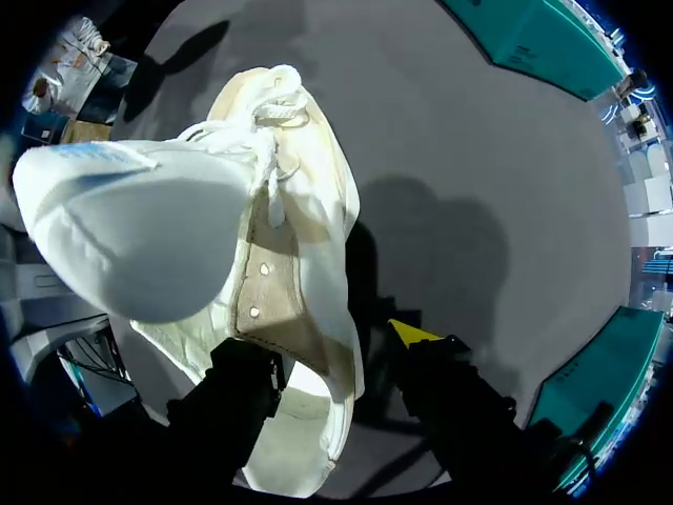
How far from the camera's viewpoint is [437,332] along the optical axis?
164 millimetres

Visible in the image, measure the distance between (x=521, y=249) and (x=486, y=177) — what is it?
3.00 inches

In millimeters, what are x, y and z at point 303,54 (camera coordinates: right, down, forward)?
(-42, -207, 178)

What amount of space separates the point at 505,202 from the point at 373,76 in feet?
0.57

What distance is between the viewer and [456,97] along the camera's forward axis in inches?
6.59

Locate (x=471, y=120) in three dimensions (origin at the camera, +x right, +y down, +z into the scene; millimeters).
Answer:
(127, -119, 166)

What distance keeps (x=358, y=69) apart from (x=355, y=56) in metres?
0.02

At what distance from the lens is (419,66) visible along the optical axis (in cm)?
17.1

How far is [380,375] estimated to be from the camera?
0.17m

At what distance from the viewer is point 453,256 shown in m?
0.17

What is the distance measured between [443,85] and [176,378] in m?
0.45

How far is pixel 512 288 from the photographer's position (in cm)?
15.9

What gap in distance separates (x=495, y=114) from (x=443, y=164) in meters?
0.10

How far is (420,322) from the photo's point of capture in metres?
0.17

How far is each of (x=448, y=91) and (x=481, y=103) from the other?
3.9cm

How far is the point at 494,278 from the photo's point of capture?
161 mm

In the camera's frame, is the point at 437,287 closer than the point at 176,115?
Yes

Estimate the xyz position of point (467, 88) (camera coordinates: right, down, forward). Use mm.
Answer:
(134, -163, 167)

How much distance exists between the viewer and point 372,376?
0.17 metres

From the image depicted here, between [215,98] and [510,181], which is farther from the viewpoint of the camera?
[215,98]

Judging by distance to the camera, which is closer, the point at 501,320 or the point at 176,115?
the point at 501,320
